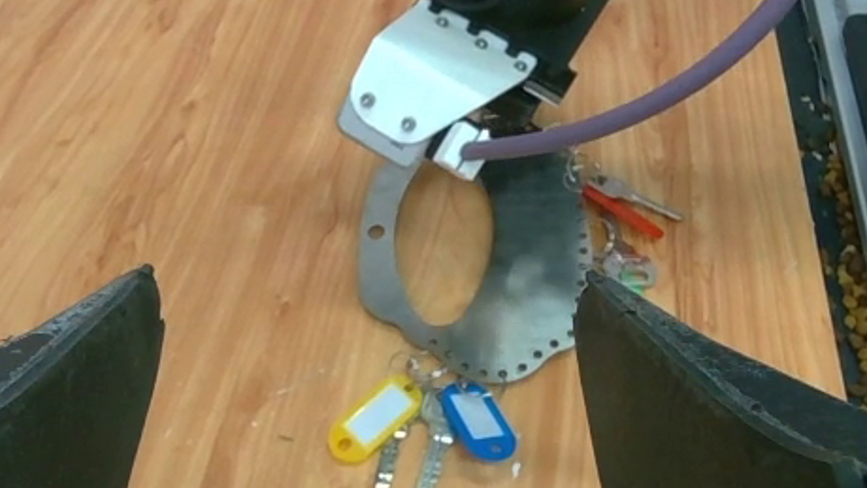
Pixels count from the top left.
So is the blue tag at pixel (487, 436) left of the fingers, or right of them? right
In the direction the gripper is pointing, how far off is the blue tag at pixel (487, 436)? The blue tag at pixel (487, 436) is 5.7 centimeters ahead.
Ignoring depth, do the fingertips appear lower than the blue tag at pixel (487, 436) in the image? No.
